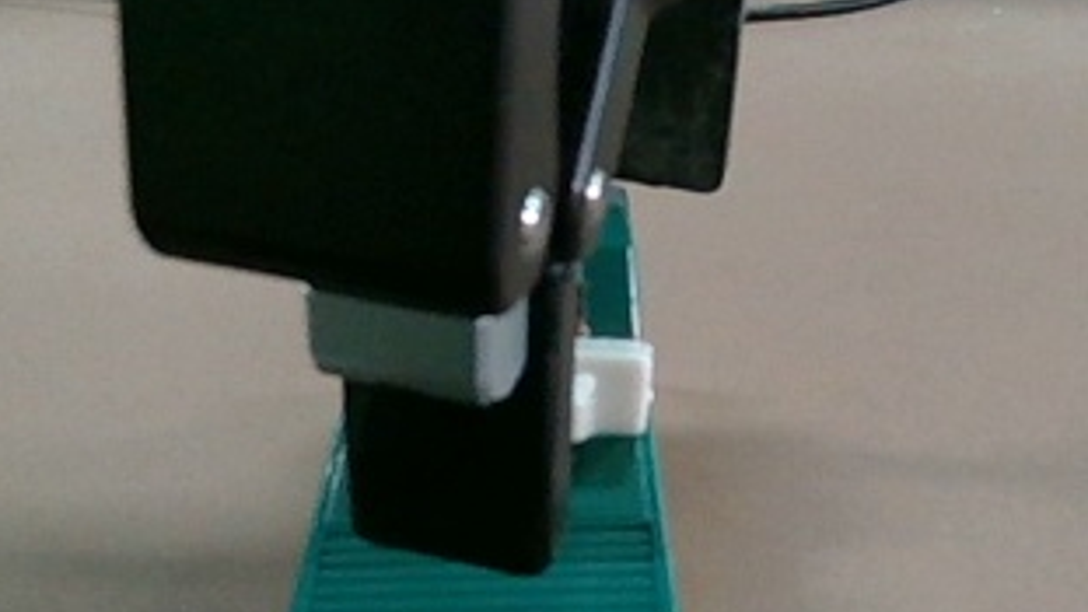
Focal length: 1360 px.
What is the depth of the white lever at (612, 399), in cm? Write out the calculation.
Real size ≈ 1.2 cm
Opposite edges: (612, 340), (612, 435)
Size in pixels = 435 - 340 = 95 px
Distance = focal length * real size / size in pixels = 1360 * 1.2 / 95 = 17.2 cm
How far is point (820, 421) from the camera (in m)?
0.25
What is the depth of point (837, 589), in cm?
20.3
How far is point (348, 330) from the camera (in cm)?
11.6
